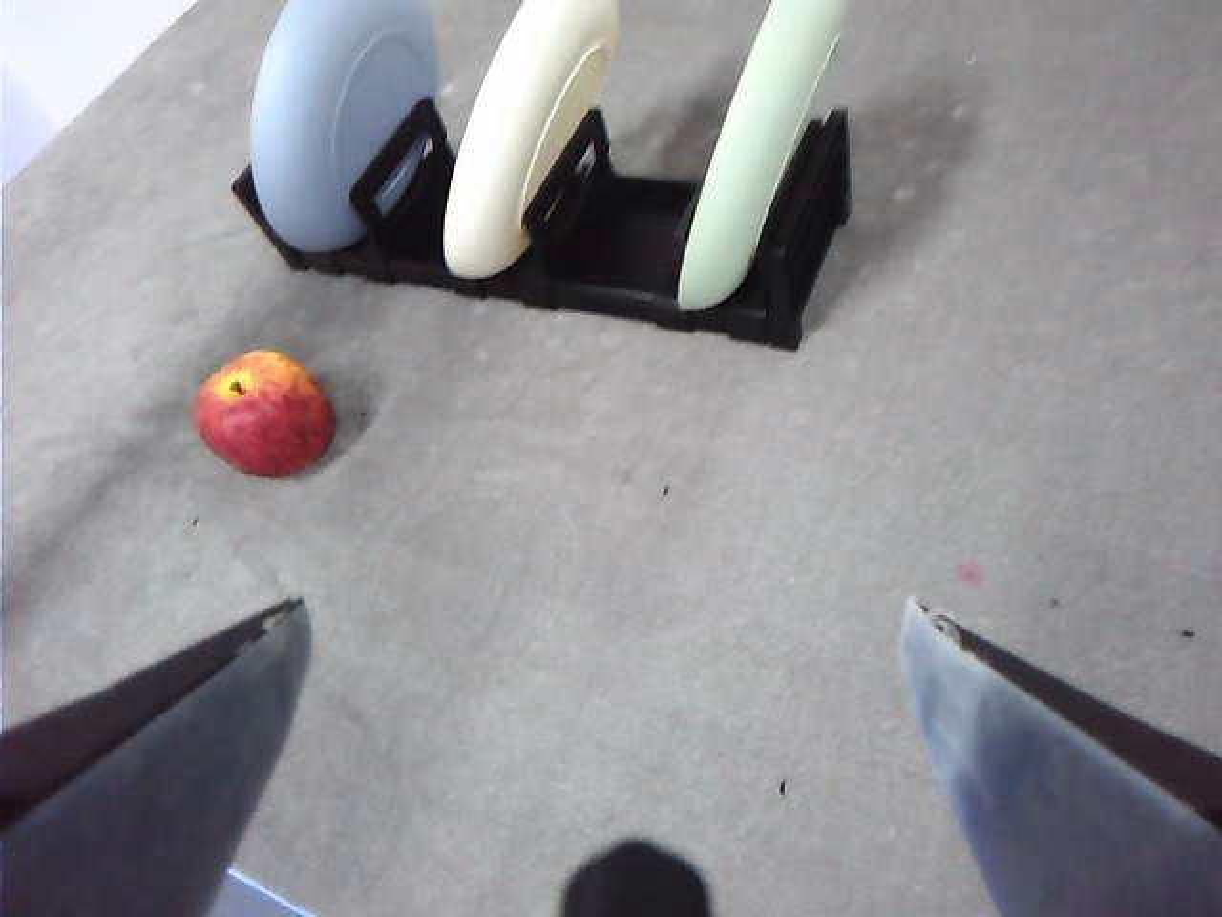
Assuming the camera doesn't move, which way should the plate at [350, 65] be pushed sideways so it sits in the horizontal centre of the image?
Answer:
Right.
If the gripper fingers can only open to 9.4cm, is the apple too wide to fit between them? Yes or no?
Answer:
No.
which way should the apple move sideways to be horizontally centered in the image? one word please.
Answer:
Right.
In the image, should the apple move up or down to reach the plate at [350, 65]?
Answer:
Up.
